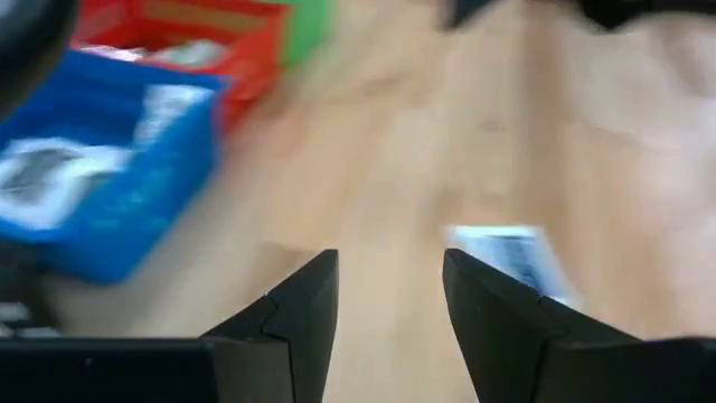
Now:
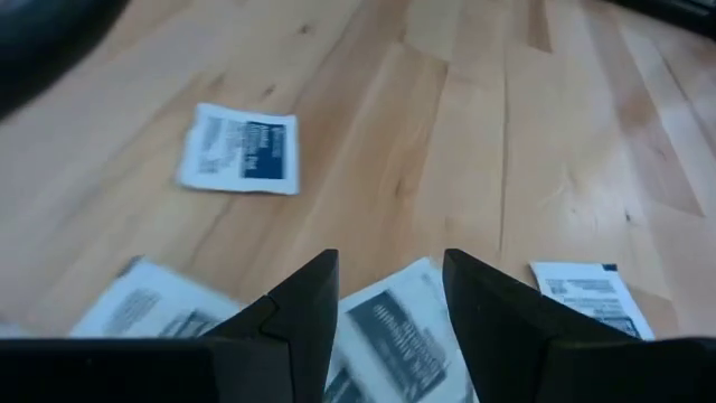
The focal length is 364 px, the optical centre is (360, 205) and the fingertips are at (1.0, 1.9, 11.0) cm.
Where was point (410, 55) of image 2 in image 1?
[592, 133]
